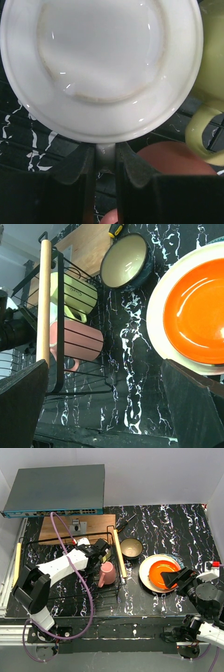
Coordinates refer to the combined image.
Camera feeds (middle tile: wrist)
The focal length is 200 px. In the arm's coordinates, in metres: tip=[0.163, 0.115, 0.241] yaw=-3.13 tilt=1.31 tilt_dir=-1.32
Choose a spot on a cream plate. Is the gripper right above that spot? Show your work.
Cream plate: at (157, 317)
Spot straight below the gripper: (207, 387)
Error right in the picture ≈ -0.055 m
Error up in the picture ≈ 0.125 m
Picture right, in the arm's axes = (cos(yaw), sin(yaw)) = (cos(-3.13), sin(-3.13)) = (-1.000, -0.012)
Picture up, in the arm's axes = (-sin(yaw), cos(yaw)) = (0.012, -1.000)
Move = error right × picture right + error up × picture up = -0.055 × (-1.000, -0.012) + 0.125 × (0.012, -1.000) = (0.057, -0.124) m
New position = tip + move = (0.163, 0.115) + (0.057, -0.124) = (0.220, -0.009) m
Length of the move = √(0.057² + (-0.124)²) = 0.136 m
Lined up (within 0.02 m)? 0.136 ≥ 0.02, so no
